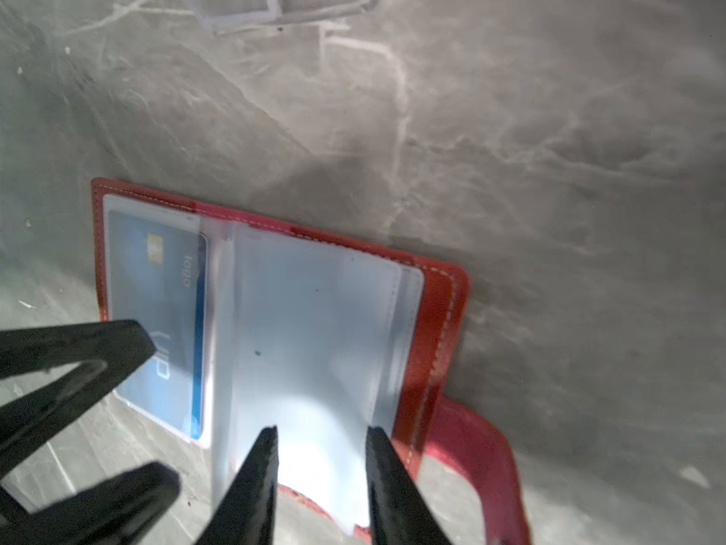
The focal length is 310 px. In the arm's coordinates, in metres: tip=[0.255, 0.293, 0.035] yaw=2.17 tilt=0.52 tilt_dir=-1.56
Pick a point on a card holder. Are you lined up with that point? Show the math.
Card holder: pixel (437, 310)
Spot straight below the gripper: (339, 404)
Offset right in the image: about 0.031 m
Offset up in the image: about 0.037 m
Image right, in the arm's axes = (cos(yaw), sin(yaw)) = (cos(2.17), sin(2.17)) = (-0.564, 0.826)
Image up, in the arm's axes = (-sin(yaw), cos(yaw)) = (-0.826, -0.564)
Move = offset right * image right + offset up * image up = 0.031 * (-0.564, 0.826) + 0.037 * (-0.826, -0.564) = (-0.048, 0.005) m
Target = tip + move = (0.255, 0.293) + (-0.048, 0.005) = (0.207, 0.298) m
Distance to move = sqrt((-0.048)^2 + 0.005^2) = 0.048 m
Lined up (within 0.02 m)? 0.048 >= 0.02, so no
